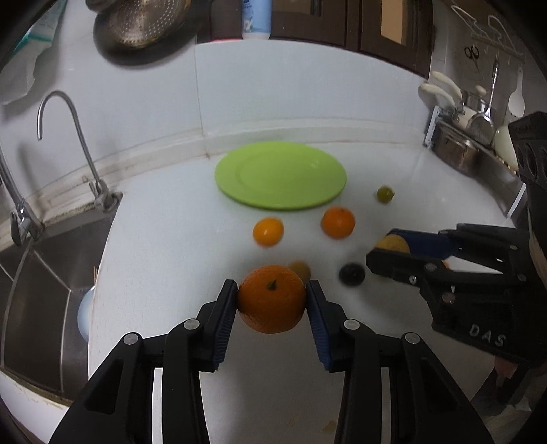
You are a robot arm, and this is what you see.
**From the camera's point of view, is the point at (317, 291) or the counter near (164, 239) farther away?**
The counter near (164, 239)

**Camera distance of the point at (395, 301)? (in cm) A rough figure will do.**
19 cm

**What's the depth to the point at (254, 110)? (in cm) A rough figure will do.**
39 cm

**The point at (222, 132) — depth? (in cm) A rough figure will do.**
40 cm

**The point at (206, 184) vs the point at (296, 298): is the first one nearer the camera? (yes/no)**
No

